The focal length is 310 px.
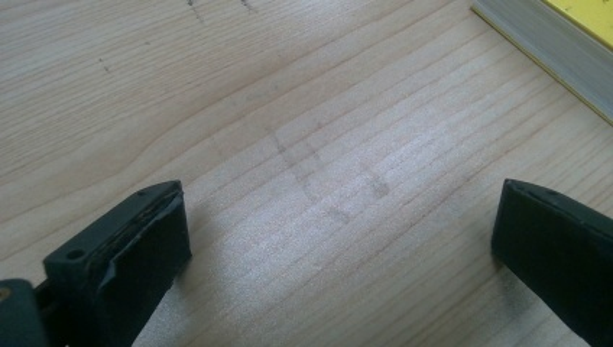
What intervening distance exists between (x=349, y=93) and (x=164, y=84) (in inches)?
2.82

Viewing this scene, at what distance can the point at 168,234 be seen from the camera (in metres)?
0.076

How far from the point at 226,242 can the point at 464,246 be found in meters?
0.075

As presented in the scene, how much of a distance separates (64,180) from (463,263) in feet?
0.443

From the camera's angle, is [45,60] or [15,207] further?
[45,60]

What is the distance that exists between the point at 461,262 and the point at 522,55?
8.9 centimetres

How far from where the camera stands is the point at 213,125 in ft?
0.376

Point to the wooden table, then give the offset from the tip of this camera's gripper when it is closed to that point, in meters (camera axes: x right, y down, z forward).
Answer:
(302, 145), offset (-0.011, -0.017, -0.002)

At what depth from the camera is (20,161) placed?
0.110 metres

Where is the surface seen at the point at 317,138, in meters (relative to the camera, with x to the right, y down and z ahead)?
(0.004, -0.013, 0.112)

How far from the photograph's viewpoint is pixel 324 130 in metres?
0.113

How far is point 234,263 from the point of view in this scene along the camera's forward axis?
0.318 ft

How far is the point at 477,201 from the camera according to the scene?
0.340 feet

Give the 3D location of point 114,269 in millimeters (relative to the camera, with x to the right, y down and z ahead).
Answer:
(-36, 18, 58)

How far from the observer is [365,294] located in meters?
0.094

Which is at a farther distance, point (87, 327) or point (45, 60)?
point (45, 60)

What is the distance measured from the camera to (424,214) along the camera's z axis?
0.102 m

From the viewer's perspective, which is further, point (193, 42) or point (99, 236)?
point (193, 42)
